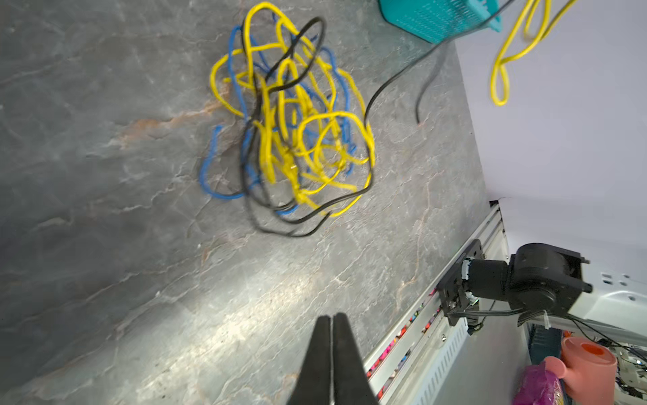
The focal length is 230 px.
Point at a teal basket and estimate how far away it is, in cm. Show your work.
Location: (432, 19)
Edges: (388, 21), (482, 21)
Span in the image = 482 - 388 = 94 px
True span ≈ 15.2 cm
Depth = focal length * true span / span in the image = 230 * 15.2 / 94 = 37.2 cm
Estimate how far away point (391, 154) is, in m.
0.32
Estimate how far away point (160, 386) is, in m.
0.14
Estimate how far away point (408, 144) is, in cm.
35.7
